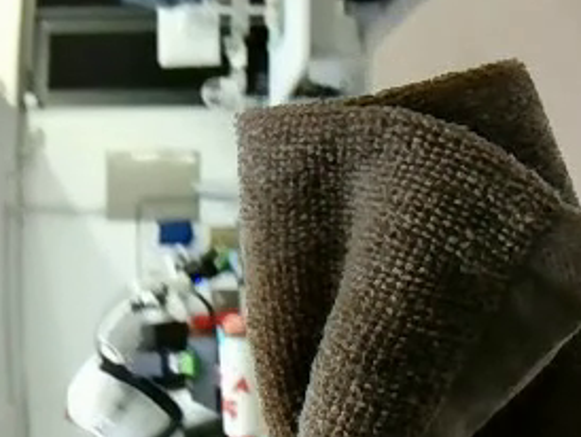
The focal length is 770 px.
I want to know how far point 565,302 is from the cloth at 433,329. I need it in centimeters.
2.3 centimeters
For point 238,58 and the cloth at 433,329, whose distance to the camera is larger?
Point 238,58
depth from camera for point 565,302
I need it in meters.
0.118 meters
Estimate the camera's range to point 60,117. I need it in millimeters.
5739 millimeters
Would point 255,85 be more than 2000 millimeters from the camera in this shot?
Yes
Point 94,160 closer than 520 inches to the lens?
Yes
